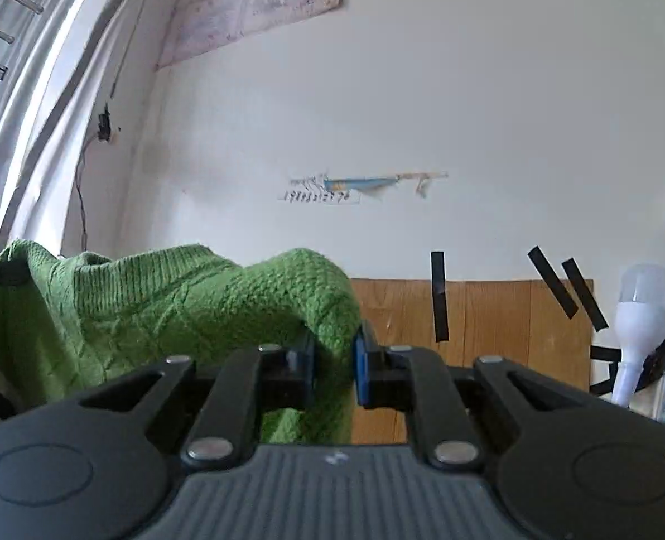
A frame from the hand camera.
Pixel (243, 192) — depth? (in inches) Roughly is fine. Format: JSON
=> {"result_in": 29}
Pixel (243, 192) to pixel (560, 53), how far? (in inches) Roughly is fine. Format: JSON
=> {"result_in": 23}
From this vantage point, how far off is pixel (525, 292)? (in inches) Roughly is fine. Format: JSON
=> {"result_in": 20}
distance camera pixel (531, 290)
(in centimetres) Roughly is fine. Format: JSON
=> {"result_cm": 49}
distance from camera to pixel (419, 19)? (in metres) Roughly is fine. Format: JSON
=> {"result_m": 0.60}
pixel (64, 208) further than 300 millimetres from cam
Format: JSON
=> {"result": true}
